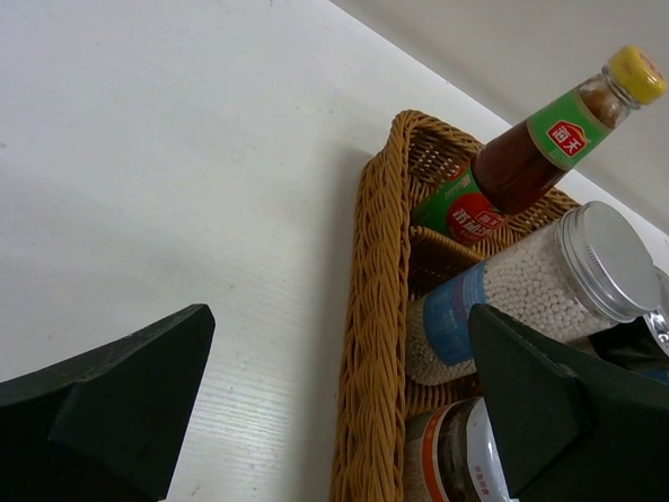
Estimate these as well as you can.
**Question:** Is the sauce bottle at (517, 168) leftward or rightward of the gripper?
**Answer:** Right.

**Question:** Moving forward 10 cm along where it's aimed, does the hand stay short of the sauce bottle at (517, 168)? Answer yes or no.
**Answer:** Yes.

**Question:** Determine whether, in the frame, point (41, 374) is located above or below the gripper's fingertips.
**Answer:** Below.

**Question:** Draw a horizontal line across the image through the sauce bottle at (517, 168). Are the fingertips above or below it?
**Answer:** Below.

